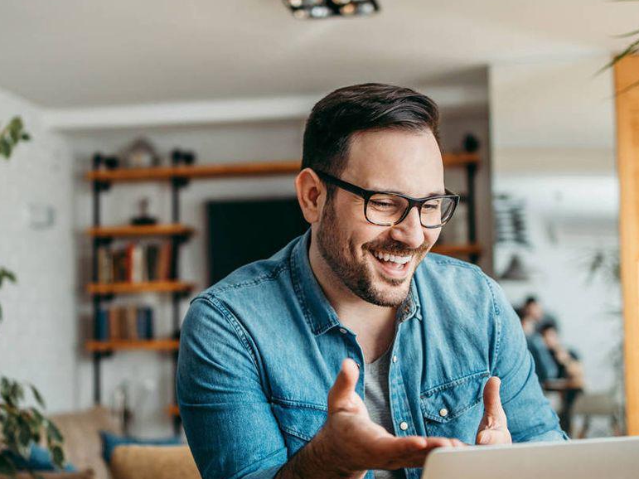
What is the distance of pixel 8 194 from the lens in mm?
5245

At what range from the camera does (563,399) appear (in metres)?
4.89

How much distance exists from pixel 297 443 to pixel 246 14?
2.89 metres

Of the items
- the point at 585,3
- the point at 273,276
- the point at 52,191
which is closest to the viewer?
the point at 273,276

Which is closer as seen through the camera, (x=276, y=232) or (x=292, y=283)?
(x=292, y=283)

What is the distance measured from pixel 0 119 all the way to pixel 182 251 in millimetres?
1494

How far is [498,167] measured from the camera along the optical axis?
4.87m

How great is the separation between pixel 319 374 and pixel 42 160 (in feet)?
15.2

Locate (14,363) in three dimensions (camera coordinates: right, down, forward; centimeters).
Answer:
(-171, 69, 525)

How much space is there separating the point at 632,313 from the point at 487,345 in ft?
10.5

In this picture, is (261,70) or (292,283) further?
(261,70)

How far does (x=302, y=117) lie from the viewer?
5.65m

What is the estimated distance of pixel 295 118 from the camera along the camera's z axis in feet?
18.6

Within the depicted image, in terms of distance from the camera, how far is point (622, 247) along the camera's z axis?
4618 millimetres

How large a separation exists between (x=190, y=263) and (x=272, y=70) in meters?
1.65

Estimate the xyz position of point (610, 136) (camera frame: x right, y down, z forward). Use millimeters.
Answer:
(1419, -503, 4695)

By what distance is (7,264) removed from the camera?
5.19m

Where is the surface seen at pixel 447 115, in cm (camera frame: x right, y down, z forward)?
(77, -74, 572)

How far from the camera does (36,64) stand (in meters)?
4.71

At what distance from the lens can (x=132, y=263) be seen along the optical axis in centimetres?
588

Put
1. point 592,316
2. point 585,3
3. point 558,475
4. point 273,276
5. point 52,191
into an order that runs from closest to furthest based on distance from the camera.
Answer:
1. point 558,475
2. point 273,276
3. point 585,3
4. point 592,316
5. point 52,191

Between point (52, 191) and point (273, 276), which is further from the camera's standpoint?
point (52, 191)

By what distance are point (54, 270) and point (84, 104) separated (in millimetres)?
1049
